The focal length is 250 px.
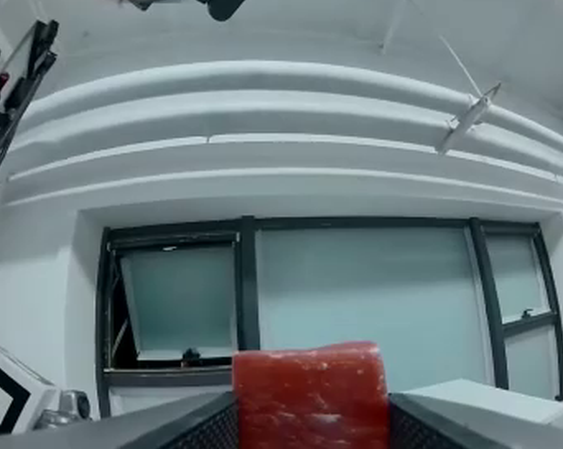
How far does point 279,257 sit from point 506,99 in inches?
103.27

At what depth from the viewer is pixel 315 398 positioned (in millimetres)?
78

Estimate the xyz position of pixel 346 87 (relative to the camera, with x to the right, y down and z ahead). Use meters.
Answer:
(0.244, -0.551, 0.941)

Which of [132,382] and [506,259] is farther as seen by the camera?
[506,259]

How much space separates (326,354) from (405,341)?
5.245ft

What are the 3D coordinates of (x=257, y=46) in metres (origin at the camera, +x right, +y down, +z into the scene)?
(-0.193, -1.302, 1.702)

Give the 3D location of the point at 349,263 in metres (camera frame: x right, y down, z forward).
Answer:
(0.428, 0.241, 1.505)

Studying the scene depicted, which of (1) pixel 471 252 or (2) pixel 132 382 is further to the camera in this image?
(1) pixel 471 252

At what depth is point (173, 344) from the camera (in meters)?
1.391

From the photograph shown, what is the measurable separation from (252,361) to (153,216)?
148.7 cm

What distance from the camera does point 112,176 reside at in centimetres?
129.5

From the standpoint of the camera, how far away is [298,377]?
0.083 meters

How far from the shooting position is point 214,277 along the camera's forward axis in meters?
1.506

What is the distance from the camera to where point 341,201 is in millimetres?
1378

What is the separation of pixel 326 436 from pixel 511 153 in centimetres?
189.0

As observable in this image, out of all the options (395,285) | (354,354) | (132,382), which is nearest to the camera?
(354,354)

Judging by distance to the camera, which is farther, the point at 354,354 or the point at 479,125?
the point at 479,125

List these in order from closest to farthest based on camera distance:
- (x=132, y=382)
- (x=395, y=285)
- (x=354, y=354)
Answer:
(x=354, y=354) → (x=132, y=382) → (x=395, y=285)

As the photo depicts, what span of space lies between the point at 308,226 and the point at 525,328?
1935mm

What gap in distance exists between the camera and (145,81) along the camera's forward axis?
0.863 meters

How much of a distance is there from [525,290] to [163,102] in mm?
2815

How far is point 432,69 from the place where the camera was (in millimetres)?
1789

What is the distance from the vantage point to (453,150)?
4.110 ft
